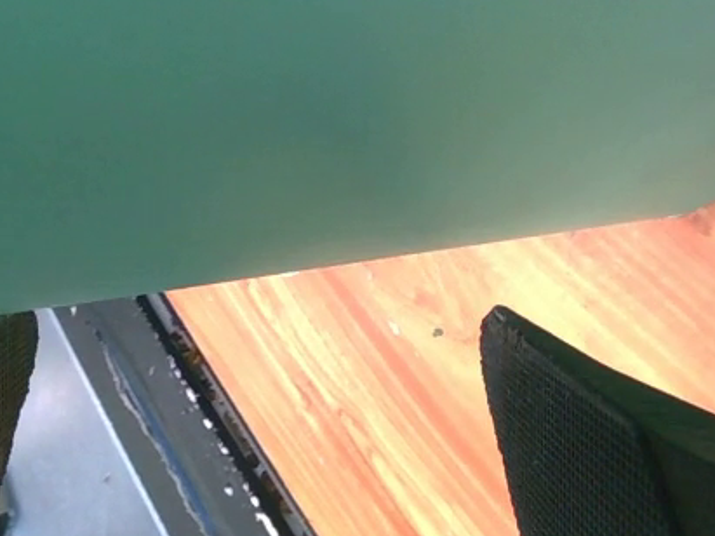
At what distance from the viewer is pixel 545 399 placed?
11.6cm

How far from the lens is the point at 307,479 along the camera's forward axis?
406 mm

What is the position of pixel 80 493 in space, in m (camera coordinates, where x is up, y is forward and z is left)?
(-0.200, 0.655, 0.246)

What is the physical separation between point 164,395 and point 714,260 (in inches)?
14.89

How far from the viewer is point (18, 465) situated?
0.78m

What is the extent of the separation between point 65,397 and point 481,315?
47.1 centimetres

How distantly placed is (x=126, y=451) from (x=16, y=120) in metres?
0.54

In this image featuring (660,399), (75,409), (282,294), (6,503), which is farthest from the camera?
(6,503)

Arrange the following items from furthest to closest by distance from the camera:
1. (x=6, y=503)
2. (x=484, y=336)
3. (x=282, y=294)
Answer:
(x=6, y=503) → (x=282, y=294) → (x=484, y=336)

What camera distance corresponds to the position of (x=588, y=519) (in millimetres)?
102

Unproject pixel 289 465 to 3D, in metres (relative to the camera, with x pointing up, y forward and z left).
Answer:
(-0.108, 0.416, 0.038)

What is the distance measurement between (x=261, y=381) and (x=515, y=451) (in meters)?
0.30

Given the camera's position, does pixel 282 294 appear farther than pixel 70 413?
No

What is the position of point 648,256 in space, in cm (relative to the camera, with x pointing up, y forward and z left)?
(0.4, 25.1, -9.3)

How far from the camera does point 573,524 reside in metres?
0.11

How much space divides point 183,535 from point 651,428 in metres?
0.49

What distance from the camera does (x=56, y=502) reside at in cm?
70.8

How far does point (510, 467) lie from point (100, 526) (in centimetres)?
58.8

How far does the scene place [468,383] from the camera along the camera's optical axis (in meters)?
0.31

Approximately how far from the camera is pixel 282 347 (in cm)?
40.2

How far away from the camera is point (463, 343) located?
0.31 m

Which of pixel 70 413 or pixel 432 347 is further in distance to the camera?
pixel 70 413

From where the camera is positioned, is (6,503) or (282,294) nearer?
(282,294)
